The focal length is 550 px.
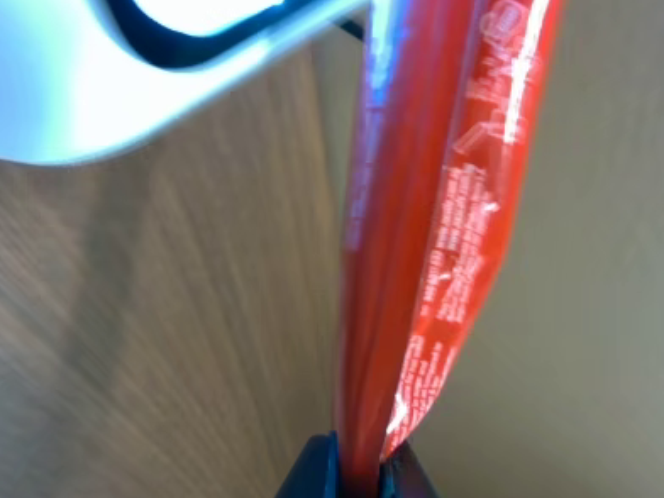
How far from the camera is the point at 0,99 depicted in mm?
85

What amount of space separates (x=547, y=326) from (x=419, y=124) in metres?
0.284

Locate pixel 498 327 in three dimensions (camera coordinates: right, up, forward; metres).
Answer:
(0.107, -0.050, 0.346)

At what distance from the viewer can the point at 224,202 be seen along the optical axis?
240 millimetres

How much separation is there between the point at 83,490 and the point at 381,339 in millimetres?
200

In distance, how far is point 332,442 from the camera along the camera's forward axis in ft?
0.279

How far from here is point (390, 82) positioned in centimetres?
7.0

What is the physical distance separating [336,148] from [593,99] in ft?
0.462

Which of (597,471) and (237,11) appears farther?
(597,471)

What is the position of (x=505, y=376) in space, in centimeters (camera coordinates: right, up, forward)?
(12.6, -9.3, 39.0)

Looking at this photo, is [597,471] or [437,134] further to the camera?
[597,471]

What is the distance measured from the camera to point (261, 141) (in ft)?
0.816

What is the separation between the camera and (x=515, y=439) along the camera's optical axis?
46.1cm

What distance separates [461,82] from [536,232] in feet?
0.717

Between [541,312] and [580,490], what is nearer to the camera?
[541,312]

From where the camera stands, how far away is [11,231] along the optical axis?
0.154m

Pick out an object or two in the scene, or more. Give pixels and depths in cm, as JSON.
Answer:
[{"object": "red packet", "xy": [442, 210], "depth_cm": 7.1}]

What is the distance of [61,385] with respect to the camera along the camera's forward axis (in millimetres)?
192
